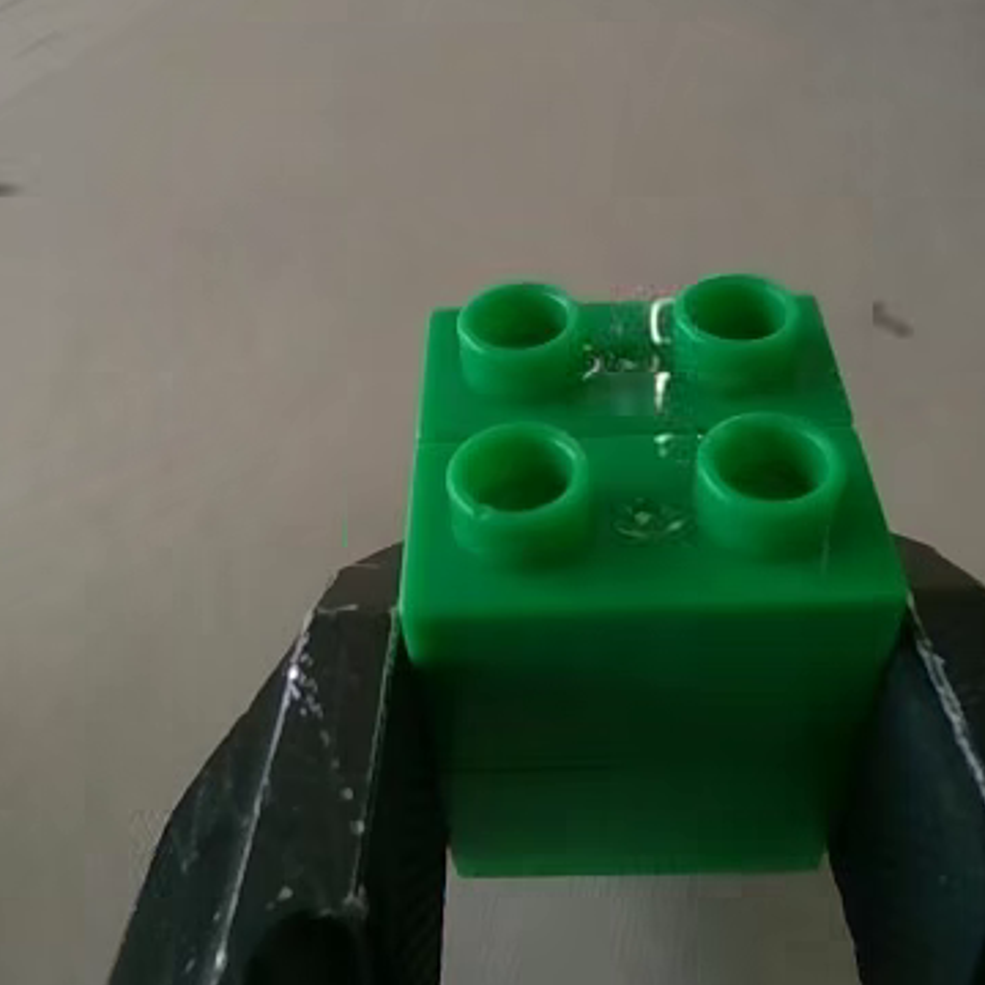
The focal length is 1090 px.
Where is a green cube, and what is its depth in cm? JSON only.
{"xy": [652, 586], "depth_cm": 7.0}
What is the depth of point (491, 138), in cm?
19.5
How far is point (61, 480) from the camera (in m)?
0.141
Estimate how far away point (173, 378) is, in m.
0.153
